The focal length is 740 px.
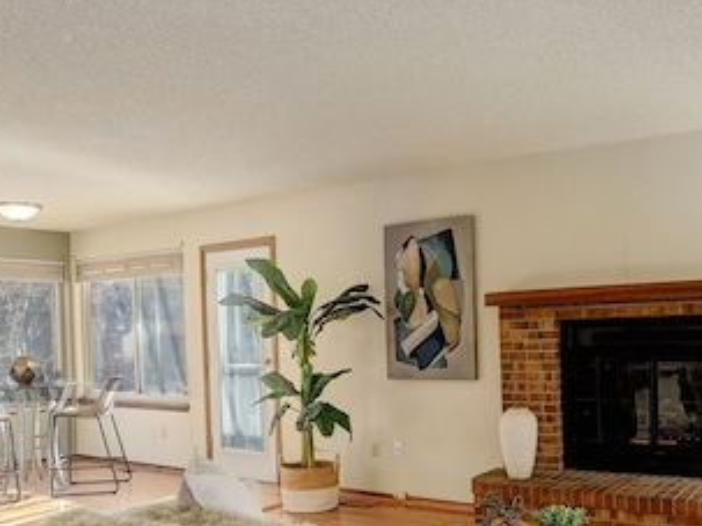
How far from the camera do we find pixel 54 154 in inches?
193

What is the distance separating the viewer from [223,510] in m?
2.22

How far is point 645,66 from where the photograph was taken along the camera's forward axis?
126 inches

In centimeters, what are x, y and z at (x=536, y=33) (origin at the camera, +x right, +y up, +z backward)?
(74, 89, -290)

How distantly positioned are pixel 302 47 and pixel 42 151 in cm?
238

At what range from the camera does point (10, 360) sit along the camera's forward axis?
25.7 feet

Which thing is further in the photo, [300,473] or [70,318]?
[70,318]

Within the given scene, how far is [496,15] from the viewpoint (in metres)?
2.75

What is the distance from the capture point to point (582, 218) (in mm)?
4592

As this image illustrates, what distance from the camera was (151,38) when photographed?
3066 mm

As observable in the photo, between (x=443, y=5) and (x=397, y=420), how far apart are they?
136 inches

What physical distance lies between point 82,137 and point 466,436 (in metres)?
3.02

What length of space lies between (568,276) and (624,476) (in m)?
1.30

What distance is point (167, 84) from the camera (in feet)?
11.8

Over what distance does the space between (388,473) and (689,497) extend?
2433mm

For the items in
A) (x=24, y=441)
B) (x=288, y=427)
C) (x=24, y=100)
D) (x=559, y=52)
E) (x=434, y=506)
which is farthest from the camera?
(x=24, y=441)

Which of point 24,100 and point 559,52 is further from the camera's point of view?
point 24,100

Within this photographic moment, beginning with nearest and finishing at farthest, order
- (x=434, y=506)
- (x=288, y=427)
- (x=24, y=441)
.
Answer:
1. (x=434, y=506)
2. (x=288, y=427)
3. (x=24, y=441)

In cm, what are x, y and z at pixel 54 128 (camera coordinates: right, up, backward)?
(-154, 69, -434)

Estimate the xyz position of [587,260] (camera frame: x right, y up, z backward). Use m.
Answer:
(1.51, 0.01, -4.54)

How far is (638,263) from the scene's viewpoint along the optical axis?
434 centimetres

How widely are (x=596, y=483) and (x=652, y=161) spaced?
1.97 m

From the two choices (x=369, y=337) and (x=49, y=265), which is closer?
(x=369, y=337)
